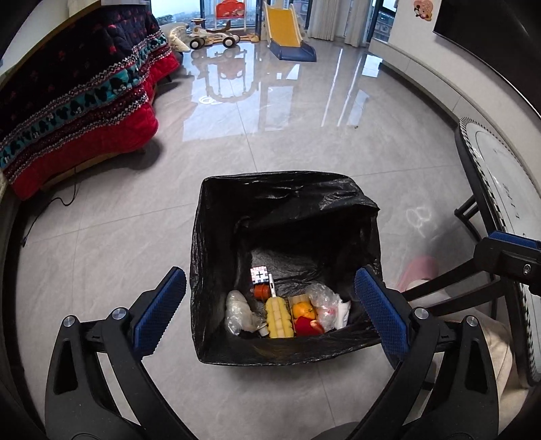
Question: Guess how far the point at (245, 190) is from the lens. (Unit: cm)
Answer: ~42.1 cm

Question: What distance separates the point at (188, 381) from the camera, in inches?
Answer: ~13.8 in

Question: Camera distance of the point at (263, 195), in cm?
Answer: ~43.8 cm

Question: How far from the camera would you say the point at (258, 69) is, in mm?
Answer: ~1237 mm

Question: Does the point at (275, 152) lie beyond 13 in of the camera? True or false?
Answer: true

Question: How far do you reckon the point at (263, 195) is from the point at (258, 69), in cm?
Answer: ~129.3 cm

